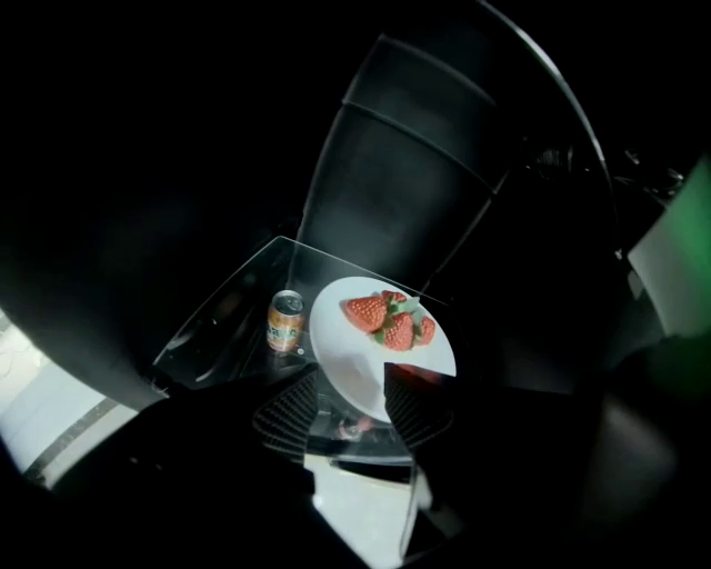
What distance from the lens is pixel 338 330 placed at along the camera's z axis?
0.139 m

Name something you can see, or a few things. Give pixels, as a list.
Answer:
- drink can (286, 323)
- glass shelf (233, 323)
